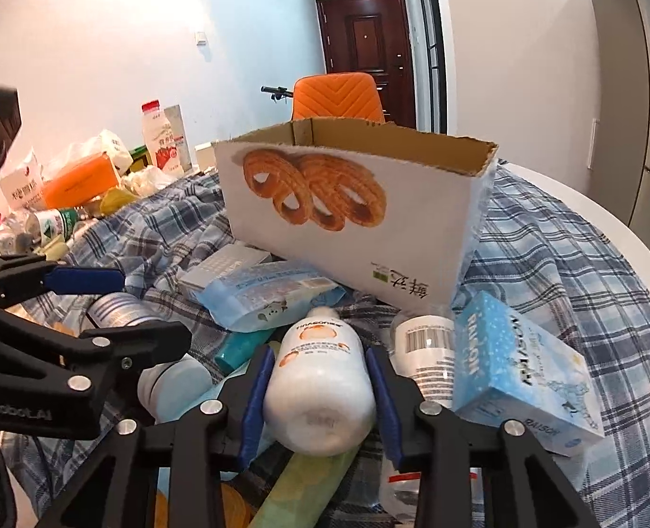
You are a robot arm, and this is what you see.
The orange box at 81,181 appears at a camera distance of thirty-seven centimetres.
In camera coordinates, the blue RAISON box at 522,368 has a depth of nine centimetres.
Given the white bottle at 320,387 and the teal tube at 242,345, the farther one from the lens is the teal tube.
